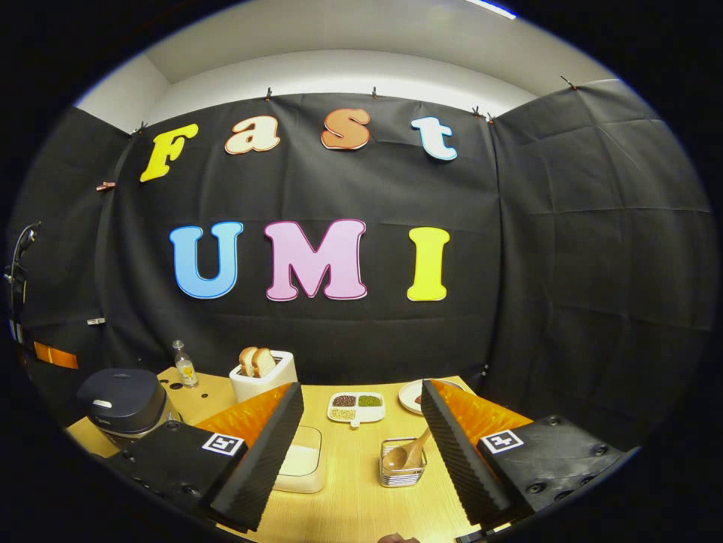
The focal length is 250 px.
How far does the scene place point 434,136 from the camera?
0.902 m

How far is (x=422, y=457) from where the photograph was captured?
0.356m

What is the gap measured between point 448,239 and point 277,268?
0.651 meters

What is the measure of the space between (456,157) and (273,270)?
93.4 cm

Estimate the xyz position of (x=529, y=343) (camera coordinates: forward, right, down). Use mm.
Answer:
(742, 659, 314)

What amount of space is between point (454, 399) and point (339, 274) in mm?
742

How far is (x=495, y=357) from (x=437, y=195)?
0.835 m

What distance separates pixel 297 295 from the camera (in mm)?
807

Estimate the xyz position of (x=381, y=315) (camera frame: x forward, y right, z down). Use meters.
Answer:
(0.863, 0.073, 0.181)

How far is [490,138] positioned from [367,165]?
2.382 feet

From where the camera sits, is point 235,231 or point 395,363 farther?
point 395,363

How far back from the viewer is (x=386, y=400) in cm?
62.3

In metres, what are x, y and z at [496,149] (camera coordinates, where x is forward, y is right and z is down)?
(0.916, 0.668, -0.690)

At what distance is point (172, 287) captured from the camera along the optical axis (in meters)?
0.715

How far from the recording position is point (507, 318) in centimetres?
88.0

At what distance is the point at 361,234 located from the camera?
852 millimetres

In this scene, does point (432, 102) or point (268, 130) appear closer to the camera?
point (268, 130)

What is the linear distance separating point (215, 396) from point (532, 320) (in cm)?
116.5

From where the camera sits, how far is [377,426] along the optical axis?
0.492m

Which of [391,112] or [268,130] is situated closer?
[268,130]

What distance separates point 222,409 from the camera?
50.5 cm
